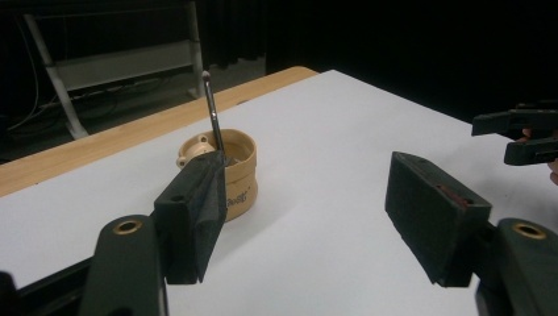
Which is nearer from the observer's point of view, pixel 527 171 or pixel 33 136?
pixel 527 171

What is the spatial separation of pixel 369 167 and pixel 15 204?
430 millimetres

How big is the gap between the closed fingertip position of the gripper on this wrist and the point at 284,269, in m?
0.191

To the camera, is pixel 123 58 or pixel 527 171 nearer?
pixel 527 171

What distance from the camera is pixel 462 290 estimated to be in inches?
10.68

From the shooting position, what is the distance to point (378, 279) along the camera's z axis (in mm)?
273

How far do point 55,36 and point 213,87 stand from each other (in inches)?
38.45

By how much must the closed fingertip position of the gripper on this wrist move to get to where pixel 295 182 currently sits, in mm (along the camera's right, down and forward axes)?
(12, 25, 259)

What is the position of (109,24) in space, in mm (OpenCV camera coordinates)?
(-861, -682, 1446)

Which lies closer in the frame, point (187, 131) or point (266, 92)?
point (187, 131)

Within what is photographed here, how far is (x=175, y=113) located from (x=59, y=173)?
0.202 metres

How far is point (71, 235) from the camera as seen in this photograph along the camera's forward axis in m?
0.286

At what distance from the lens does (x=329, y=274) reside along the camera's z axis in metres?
0.274

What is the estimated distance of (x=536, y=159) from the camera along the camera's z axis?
264mm

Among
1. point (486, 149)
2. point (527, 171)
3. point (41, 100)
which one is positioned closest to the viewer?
point (527, 171)

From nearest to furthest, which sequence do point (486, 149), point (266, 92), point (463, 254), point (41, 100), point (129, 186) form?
point (463, 254) < point (129, 186) < point (486, 149) < point (266, 92) < point (41, 100)

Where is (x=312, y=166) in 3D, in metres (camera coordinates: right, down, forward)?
(0.048, 0.012, 0.399)

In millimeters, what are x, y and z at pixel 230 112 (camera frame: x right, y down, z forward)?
(-82, -78, 496)

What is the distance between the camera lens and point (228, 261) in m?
0.276

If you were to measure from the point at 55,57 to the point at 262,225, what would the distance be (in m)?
1.544

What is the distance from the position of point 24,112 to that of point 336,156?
1.858 metres

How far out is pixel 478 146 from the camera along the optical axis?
0.464 metres

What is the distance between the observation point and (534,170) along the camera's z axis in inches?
16.69

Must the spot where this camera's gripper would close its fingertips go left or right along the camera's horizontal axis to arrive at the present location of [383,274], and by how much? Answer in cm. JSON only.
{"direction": "right", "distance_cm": 9.3}

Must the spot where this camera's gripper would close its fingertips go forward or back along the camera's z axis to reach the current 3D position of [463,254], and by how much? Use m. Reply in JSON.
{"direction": "back", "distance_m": 0.042}

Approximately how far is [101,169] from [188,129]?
0.133 m

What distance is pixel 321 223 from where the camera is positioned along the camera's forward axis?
1.055ft
